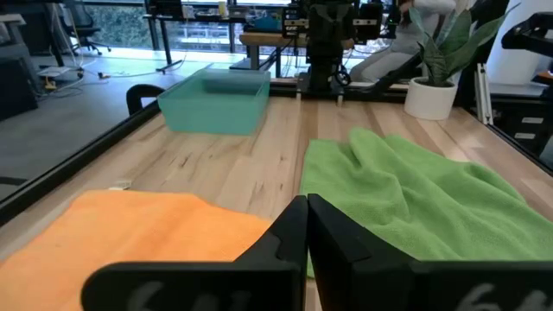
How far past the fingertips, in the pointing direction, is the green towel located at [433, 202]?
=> Close to 0.203 m.
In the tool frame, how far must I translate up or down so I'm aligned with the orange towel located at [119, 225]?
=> The gripper's vertical error to the orange towel located at [119, 225], expressed in its own frame, is 0.121 m down.
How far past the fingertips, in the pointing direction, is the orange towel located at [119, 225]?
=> Close to 0.168 m.
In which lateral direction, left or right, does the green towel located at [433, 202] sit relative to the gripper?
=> Pretty sure it's right.
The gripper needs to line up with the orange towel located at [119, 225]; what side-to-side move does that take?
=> Roughly 0.188 m left for the orange towel located at [119, 225].
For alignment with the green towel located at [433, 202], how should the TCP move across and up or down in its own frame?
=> The alignment correction needed for the green towel located at [433, 202] in the gripper's own frame is 0.176 m right and 0.110 m down.
